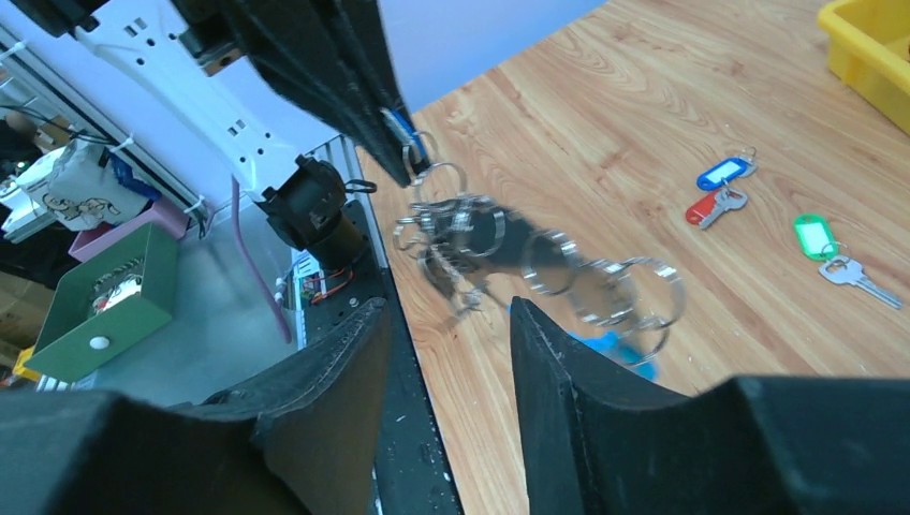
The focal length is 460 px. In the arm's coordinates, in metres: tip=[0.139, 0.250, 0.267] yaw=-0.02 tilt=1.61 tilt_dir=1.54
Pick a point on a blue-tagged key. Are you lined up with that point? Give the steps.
Blue-tagged key: pixel (737, 166)
Where the gripper would land if lowered vertically: (576, 504)
Offset right in the image ≈ 0.206 m
Offset up in the image ≈ 0.272 m
Image right, in the arm's axes = (cos(yaw), sin(yaw)) = (cos(-0.02), sin(-0.02)) = (1.000, -0.020)
Image up, in the arm's axes = (-sin(yaw), cos(yaw)) = (0.020, 1.000)
Move = offset right × image right + offset up × image up = 0.206 × (1.000, -0.020) + 0.272 × (0.020, 1.000) = (0.211, 0.268) m
New position = tip + move = (0.139, 0.250) + (0.211, 0.268) = (0.350, 0.518) m
Length of the move = √(0.211² + 0.268²) = 0.341 m
Lined up (within 0.02 m)? 0.341 ≥ 0.02, so no
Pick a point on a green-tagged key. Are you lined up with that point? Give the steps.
Green-tagged key: pixel (810, 225)
Where the gripper would land if lowered vertically: (576, 504)
Offset right in the image ≈ 0.228 m
Offset up in the image ≈ 0.186 m
Image right, in the arm's axes = (cos(yaw), sin(yaw)) = (cos(-0.02), sin(-0.02)) = (1.000, -0.020)
Image up, in the arm's axes = (-sin(yaw), cos(yaw)) = (0.020, 1.000)
Move = offset right × image right + offset up × image up = 0.228 × (1.000, -0.020) + 0.186 × (0.020, 1.000) = (0.232, 0.181) m
New position = tip + move = (0.139, 0.250) + (0.232, 0.181) = (0.371, 0.431) m
Length of the move = √(0.232² + 0.181²) = 0.294 m
Lined up (within 0.02 m)? 0.294 ≥ 0.02, so no
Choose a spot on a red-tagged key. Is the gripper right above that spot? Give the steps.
Red-tagged key: pixel (696, 214)
Where the gripper would land if lowered vertically: (576, 504)
Offset right in the image ≈ 0.154 m
Offset up in the image ≈ 0.229 m
Image right, in the arm's axes = (cos(yaw), sin(yaw)) = (cos(-0.02), sin(-0.02)) = (1.000, -0.020)
Image up, in the arm's axes = (-sin(yaw), cos(yaw)) = (0.020, 1.000)
Move = offset right × image right + offset up × image up = 0.154 × (1.000, -0.020) + 0.229 × (0.020, 1.000) = (0.159, 0.226) m
New position = tip + move = (0.139, 0.250) + (0.159, 0.226) = (0.298, 0.476) m
Length of the move = √(0.159² + 0.226²) = 0.276 m
Lined up (within 0.02 m)? 0.276 ≥ 0.02, so no
